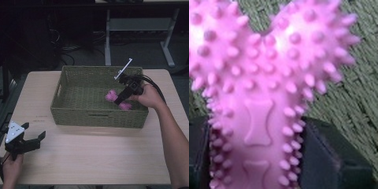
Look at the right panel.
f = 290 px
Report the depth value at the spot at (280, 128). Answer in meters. 0.082 meters
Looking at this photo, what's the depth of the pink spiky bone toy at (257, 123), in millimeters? 80 millimeters
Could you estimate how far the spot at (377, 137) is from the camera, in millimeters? 194 millimeters
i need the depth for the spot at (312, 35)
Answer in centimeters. 8.0 centimeters
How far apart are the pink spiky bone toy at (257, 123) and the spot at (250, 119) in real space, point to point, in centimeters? 0.2 centimeters
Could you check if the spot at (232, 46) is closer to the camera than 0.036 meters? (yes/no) no
